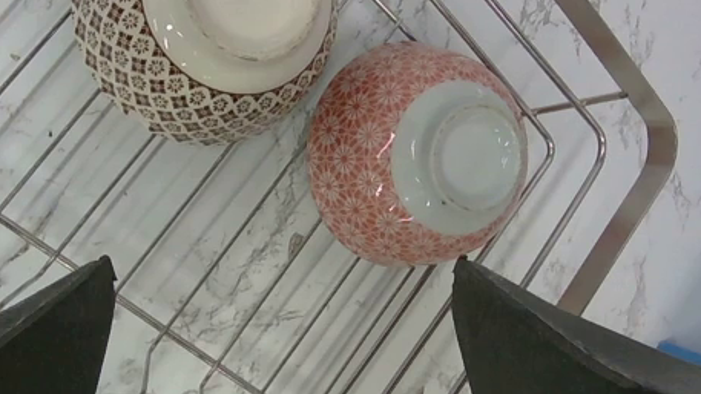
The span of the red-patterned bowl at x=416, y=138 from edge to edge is 0.099m.
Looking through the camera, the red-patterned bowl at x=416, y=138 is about 0.260m away.
